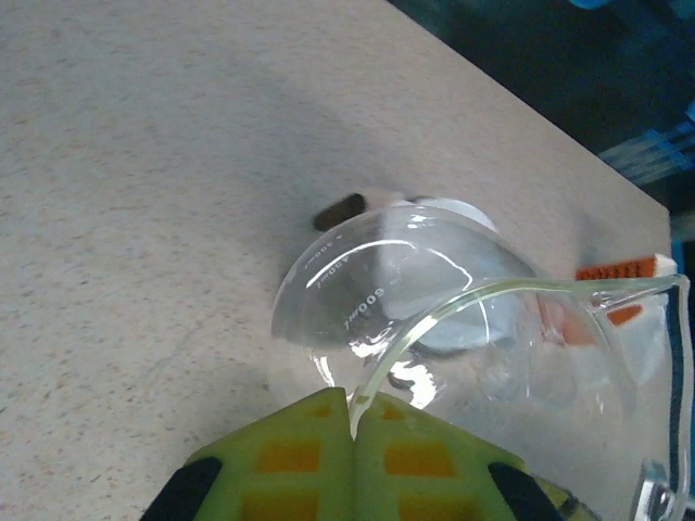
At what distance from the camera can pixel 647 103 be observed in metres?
0.622

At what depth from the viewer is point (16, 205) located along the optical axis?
0.308 meters

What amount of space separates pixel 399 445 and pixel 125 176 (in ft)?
1.166

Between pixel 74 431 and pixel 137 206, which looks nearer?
pixel 74 431

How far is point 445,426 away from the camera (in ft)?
0.239

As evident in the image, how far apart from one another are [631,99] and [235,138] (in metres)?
0.586

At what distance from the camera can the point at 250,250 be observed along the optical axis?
39.0 cm

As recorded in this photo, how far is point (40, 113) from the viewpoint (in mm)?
328

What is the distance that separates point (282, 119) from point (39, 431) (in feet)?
1.101

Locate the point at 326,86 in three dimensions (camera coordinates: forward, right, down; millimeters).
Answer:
(475, -24, -196)

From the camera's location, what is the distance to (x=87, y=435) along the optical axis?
11.80 inches

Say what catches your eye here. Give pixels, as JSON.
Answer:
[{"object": "glass carafe", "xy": [434, 293]}]

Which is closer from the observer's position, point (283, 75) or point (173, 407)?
point (173, 407)

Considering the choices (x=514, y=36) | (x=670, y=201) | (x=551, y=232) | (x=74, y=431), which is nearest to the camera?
(x=74, y=431)

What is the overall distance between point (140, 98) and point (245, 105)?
0.315ft

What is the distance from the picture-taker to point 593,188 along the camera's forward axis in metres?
0.714

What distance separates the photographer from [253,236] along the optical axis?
1.296 ft

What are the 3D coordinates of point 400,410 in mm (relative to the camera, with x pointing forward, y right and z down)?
(79, 10, 28)
